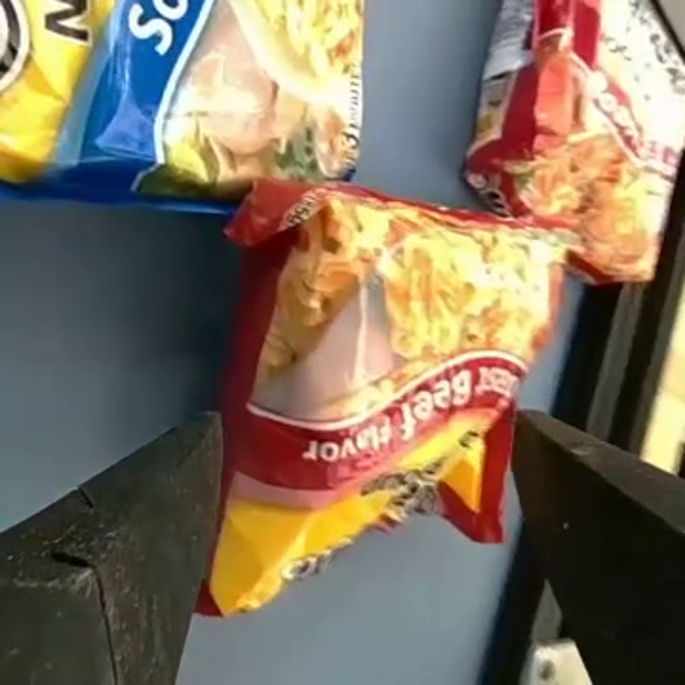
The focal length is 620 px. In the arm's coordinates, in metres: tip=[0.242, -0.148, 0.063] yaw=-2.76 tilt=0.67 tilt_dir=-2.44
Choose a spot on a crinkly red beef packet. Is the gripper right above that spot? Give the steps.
Crinkly red beef packet: at (375, 389)
Spot straight below the gripper: (293, 408)
Gap right in the image ≈ 0.018 m
Gap up in the image ≈ 0.002 m
Image right, in the arm's axes = (cos(yaw), sin(yaw)) = (cos(-2.76), sin(-2.76)) = (-0.928, -0.372)
Image up, in the arm's axes = (-sin(yaw), cos(yaw)) = (0.372, -0.928)
Move = gap right * image right + gap up * image up = 0.018 * (-0.928, -0.372) + 0.002 * (0.372, -0.928) = (-0.016, -0.009) m
Goal = tip + move = (0.242, -0.148) + (-0.016, -0.009) = (0.226, -0.157) m
Length of the move = sqrt((-0.016)^2 + (-0.009)^2) = 0.018 m
Lined up (within 0.02 m)? 0.018 < 0.02, so yes
